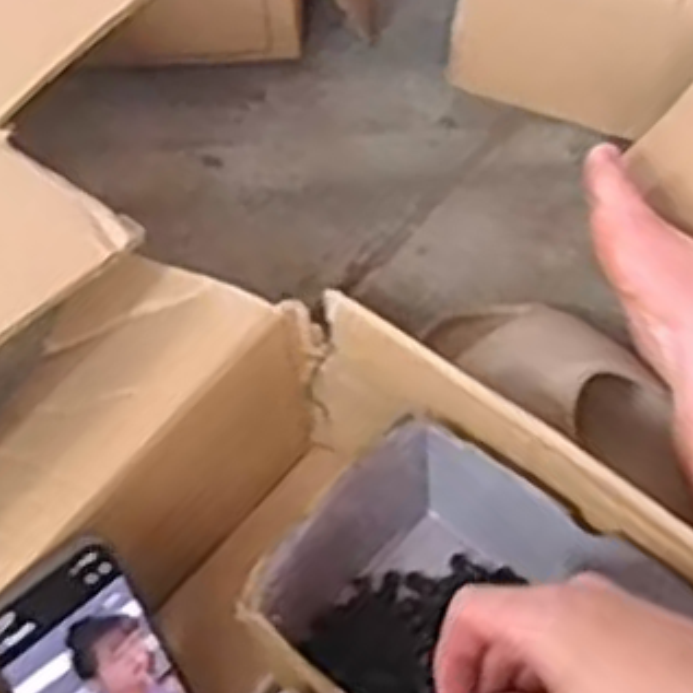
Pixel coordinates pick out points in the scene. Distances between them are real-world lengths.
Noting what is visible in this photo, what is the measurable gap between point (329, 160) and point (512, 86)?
5.68 inches

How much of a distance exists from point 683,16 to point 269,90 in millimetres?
308

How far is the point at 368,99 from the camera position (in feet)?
3.177

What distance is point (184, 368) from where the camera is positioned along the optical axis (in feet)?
2.194

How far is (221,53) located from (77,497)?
45.3 cm

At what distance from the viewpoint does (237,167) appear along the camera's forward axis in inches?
37.03

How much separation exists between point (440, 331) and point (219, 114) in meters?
0.283

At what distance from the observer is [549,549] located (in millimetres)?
677

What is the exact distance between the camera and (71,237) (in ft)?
2.249

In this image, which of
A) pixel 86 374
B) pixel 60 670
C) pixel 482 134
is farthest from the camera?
pixel 482 134

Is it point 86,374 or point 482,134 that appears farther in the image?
point 482,134

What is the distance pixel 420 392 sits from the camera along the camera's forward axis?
0.686 m

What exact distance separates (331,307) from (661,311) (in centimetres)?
18.4

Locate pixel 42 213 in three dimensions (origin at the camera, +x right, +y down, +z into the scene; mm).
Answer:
(-163, -72, 701)

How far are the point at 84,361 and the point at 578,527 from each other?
273 millimetres

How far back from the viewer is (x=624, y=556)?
0.643 metres

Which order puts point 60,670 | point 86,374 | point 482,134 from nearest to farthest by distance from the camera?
point 60,670
point 86,374
point 482,134

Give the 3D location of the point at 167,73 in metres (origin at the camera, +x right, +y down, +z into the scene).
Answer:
(-0.136, -0.207, 0.977)

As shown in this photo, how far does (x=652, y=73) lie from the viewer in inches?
35.10

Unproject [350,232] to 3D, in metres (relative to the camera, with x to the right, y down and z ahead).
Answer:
(0.003, -0.080, 0.911)

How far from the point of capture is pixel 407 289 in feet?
2.836

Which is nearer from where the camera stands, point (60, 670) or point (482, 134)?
point (60, 670)
